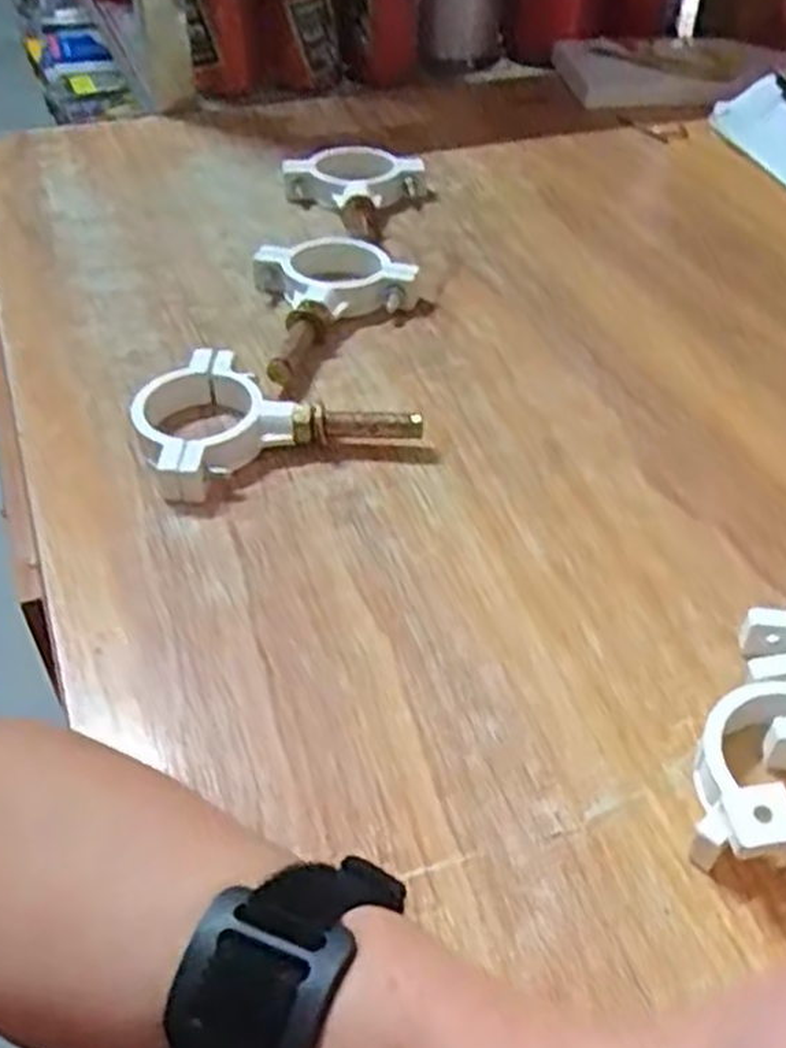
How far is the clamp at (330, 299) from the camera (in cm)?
50.3
